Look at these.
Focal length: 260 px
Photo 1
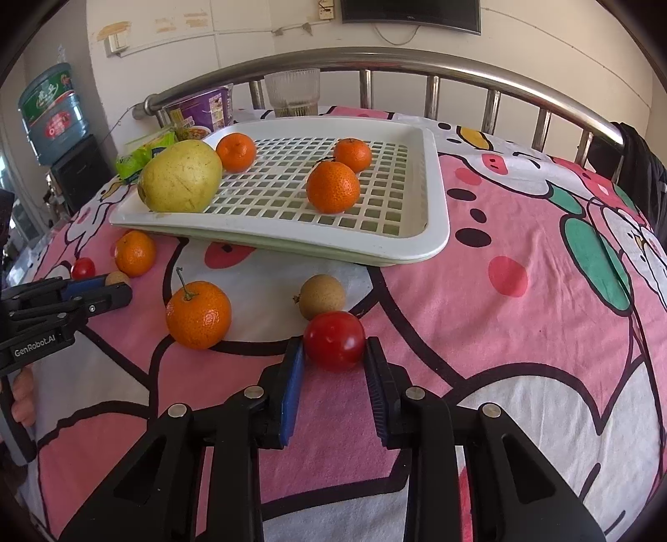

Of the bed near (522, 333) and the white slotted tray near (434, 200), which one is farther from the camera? white slotted tray
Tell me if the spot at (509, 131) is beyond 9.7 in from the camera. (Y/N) Y.
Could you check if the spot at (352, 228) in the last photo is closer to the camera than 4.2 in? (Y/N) N.
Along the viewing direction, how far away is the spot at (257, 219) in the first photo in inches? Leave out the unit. 5.7
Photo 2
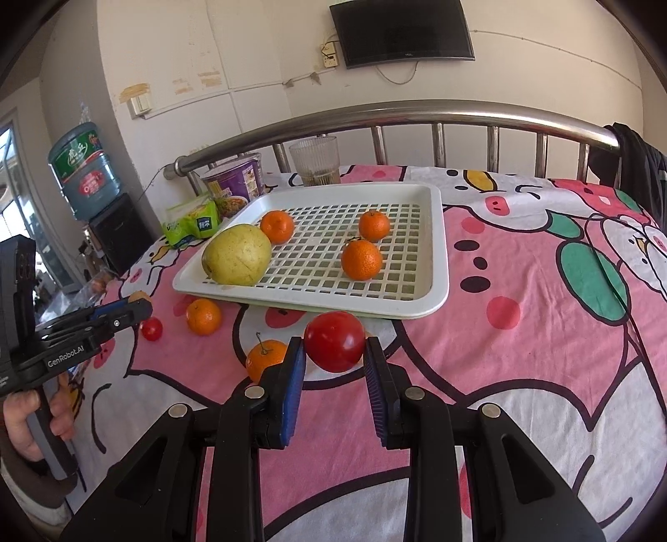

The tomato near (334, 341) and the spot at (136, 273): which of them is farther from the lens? spot at (136, 273)
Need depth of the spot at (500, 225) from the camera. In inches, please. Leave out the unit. 11.4
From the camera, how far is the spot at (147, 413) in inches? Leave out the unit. 7.1
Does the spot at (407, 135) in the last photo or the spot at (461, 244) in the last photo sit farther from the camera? spot at (407, 135) in the last photo
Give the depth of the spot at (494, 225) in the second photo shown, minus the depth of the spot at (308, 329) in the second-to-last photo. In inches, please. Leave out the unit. 6.8
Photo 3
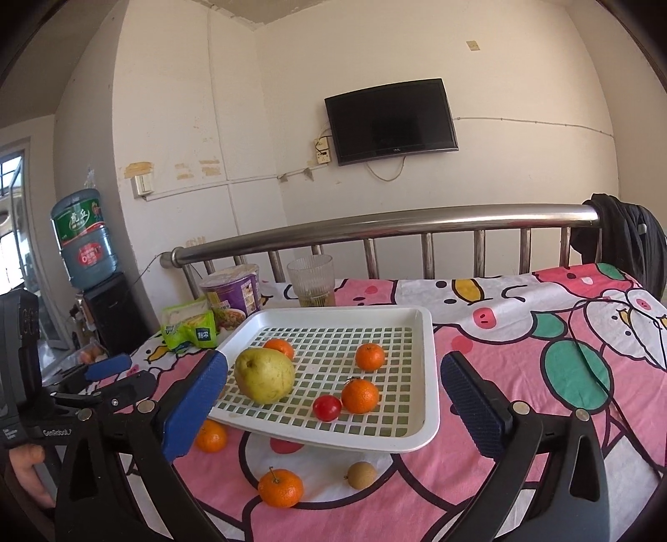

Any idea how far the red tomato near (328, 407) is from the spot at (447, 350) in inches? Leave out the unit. 7.6
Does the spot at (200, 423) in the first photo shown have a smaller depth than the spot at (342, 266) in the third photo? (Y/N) Y.
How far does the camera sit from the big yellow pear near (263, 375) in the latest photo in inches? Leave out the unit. 9.8
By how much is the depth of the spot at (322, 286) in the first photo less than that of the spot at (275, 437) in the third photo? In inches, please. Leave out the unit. 3.0
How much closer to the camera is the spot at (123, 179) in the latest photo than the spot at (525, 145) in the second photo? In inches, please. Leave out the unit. 14.6
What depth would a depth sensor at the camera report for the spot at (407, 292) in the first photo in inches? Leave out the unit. 6.0
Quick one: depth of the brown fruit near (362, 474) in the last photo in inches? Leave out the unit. 6.6
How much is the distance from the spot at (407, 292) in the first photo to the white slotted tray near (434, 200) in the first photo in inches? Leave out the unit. 2.5
